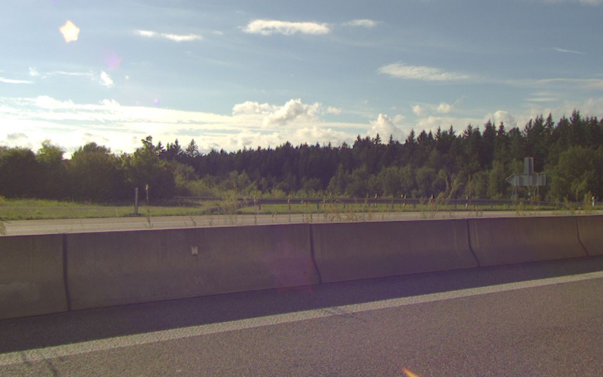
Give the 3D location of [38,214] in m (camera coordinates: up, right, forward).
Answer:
(-0.97, -10.12, 20.03)

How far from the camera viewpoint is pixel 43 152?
3843cm

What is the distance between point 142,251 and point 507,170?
47.6 meters

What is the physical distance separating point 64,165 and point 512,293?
3606 centimetres

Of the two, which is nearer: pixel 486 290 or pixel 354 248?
pixel 486 290

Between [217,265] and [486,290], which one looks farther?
[486,290]

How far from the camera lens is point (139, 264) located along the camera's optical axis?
20.7 ft

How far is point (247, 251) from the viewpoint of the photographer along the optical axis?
7276 millimetres

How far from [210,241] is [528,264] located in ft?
18.6

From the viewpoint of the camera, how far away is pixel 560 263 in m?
10.1

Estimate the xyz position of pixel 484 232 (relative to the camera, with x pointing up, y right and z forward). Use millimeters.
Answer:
(-751, 3251, 10501)

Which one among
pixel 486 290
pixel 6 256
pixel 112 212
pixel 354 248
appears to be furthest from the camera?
pixel 112 212

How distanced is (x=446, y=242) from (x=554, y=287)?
2140 mm

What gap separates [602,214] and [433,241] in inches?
224

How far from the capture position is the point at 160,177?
3882 centimetres

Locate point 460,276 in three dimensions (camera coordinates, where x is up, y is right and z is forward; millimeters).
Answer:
(-1228, 2258, 8376)

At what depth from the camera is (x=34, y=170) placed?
37464 mm

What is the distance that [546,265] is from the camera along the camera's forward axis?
9.65 meters

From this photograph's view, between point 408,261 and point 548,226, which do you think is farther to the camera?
point 548,226

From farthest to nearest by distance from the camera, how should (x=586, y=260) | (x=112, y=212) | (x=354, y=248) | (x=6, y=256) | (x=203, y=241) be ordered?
1. (x=112, y=212)
2. (x=586, y=260)
3. (x=354, y=248)
4. (x=203, y=241)
5. (x=6, y=256)

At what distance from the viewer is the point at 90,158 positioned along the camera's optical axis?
37285 mm

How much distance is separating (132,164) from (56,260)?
1341 inches

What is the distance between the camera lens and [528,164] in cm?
4840
